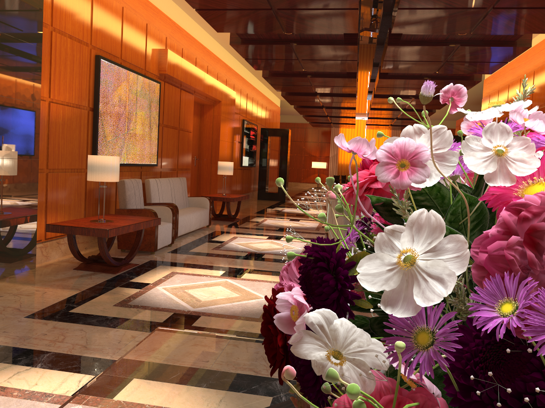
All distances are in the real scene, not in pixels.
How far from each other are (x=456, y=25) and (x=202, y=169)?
22.7 feet

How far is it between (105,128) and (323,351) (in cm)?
652

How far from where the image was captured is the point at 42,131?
5217 mm

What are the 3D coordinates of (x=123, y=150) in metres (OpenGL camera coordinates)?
(-2.20, 0.51, -6.95)

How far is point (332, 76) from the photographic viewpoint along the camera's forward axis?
1065 cm

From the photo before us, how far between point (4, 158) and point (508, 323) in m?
5.12

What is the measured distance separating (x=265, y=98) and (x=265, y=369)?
1704 cm

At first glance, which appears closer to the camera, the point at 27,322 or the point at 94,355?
the point at 94,355

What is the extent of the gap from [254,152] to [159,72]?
26.4ft

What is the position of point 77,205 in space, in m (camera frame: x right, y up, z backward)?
(-2.47, -0.26, -5.98)

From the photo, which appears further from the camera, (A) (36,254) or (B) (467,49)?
(B) (467,49)

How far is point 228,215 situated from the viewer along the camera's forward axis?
32.9ft

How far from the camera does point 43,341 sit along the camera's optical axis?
3.18 meters

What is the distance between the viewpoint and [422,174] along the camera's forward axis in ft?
1.43

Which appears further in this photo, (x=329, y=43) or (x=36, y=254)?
(x=329, y=43)

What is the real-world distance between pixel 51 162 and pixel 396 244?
5.69 meters

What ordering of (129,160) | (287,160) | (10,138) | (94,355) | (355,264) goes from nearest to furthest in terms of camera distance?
(355,264), (94,355), (10,138), (129,160), (287,160)

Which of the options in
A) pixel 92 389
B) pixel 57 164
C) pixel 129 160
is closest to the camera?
pixel 92 389

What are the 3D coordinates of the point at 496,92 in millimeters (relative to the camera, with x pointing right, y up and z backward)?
(5765, 2386, -12148)

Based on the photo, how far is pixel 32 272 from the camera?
16.4ft

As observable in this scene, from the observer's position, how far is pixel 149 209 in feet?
20.4

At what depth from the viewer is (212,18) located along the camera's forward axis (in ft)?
21.9

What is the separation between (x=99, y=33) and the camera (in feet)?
20.5
